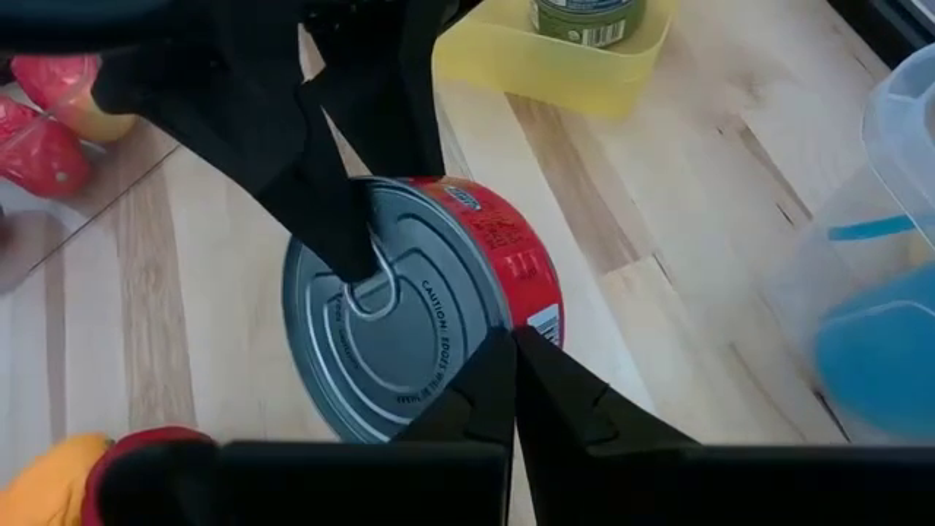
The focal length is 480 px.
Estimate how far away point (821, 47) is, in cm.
31.4
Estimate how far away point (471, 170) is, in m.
0.33
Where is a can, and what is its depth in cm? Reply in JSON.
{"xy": [387, 330], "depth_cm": 13.1}
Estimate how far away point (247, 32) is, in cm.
10.1
